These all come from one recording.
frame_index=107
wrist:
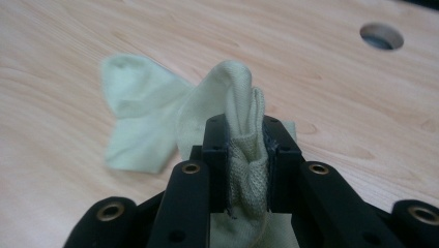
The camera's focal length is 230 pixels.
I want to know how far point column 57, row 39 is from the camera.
0.267 metres.
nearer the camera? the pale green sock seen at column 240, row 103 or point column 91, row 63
The pale green sock seen at column 240, row 103.
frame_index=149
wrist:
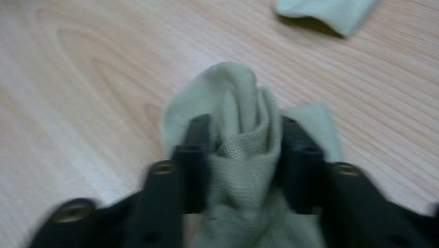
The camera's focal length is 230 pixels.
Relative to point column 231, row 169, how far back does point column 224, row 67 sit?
0.021 metres.
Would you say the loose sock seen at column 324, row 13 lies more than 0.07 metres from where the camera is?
Yes.
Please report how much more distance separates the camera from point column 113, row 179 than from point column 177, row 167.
0.036 metres.
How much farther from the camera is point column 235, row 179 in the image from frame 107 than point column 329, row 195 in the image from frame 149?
0.022 metres.
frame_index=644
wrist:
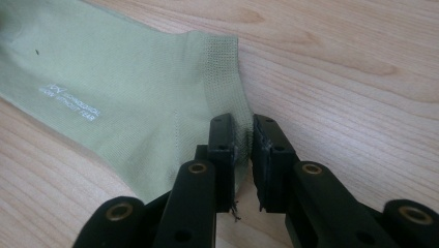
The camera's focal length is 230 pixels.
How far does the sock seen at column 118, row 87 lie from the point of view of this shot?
0.121 metres.
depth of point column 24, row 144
0.137 metres.
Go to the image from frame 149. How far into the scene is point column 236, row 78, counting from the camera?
0.107 metres.
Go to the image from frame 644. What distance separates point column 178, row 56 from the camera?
0.123 metres.
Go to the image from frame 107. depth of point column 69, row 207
0.174 metres.
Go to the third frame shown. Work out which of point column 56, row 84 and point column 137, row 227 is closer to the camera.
Point column 137, row 227.
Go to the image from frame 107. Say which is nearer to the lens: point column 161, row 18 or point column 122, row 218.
Point column 122, row 218.
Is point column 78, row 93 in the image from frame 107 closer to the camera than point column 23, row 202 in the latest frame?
No.
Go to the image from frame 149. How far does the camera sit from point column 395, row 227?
0.050 metres.
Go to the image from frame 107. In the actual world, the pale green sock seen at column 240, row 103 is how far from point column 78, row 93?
0.198 metres.
